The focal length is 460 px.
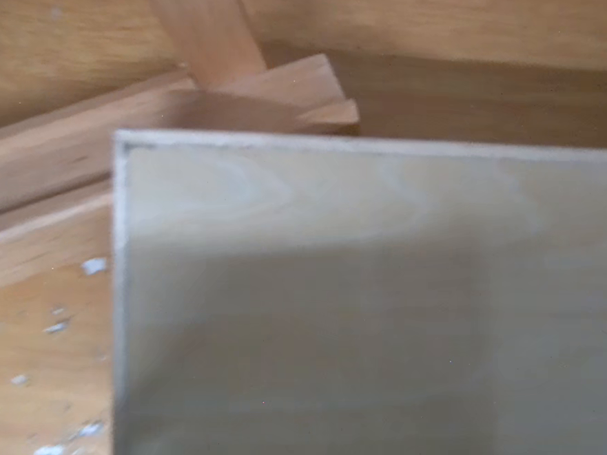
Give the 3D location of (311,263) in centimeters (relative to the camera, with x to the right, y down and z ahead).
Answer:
(0.2, 0.8, 11.2)

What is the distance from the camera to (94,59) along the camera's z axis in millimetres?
169

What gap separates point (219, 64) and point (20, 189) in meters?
0.062

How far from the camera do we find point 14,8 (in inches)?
6.65

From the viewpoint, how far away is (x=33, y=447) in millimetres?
154

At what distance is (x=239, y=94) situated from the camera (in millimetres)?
123

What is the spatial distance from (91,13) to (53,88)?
3.0 cm

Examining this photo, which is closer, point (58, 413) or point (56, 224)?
point (56, 224)

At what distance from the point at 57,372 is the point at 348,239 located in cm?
11.6

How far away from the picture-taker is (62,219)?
0.122 meters

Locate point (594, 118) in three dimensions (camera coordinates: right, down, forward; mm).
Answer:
(105, -37, 178)

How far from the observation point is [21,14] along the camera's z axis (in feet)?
0.554

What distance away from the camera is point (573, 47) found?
0.591 feet

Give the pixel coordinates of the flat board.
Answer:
[541,363]

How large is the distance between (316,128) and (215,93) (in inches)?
1.12

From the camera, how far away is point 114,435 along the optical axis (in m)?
0.100
